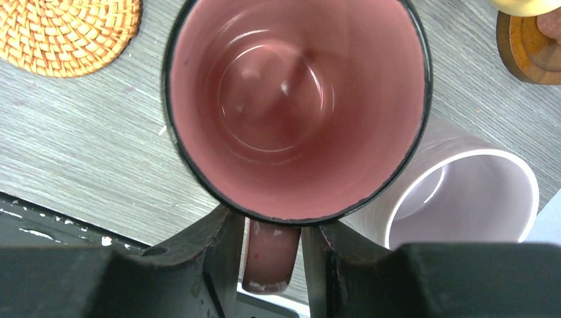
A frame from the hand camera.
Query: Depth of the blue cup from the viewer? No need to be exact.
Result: I don't see the blue cup anywhere in the frame.
Query: Is there a lilac cup in view?
Result: yes
Query: Find the bare woven coaster. Give the pixel, then the depth in m.
Result: (70,30), 0.18 meters
Query: Are the camera and point (144,273) more than 0.09 meters apart?
Result: no
